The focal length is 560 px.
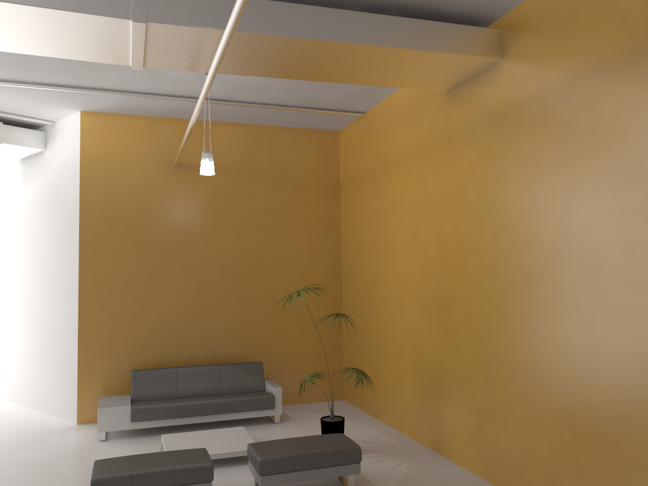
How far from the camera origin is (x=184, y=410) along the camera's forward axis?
737cm

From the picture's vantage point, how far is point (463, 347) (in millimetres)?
5953

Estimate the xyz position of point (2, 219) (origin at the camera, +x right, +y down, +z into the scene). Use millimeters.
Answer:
(-5740, -412, 10011)

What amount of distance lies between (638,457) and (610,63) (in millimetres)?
2835

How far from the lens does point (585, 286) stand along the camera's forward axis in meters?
4.37

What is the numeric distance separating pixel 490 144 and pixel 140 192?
5252 millimetres

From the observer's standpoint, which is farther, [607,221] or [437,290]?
[437,290]

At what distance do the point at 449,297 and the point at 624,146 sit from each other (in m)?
2.66

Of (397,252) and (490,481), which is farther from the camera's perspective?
(397,252)

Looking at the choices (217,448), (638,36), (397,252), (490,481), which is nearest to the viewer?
(638,36)

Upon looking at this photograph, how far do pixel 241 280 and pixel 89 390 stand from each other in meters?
2.67

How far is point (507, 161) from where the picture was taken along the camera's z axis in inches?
208

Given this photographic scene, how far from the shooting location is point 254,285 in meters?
8.88

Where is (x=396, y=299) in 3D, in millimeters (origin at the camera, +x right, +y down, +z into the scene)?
(962, 743, 7448)

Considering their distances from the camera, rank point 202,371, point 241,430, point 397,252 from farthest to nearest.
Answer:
point 202,371, point 397,252, point 241,430

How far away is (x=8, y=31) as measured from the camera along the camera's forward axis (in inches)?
176

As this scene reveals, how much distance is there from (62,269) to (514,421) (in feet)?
21.8

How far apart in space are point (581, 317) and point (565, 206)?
90 cm

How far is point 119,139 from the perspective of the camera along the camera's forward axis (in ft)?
27.4

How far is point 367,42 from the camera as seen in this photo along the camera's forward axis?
4.90 m

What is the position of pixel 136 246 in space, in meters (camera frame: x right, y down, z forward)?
(-2.78, 0.05, 8.33)

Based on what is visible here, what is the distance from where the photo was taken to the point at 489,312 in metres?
5.53

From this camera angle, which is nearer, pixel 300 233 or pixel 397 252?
pixel 397 252
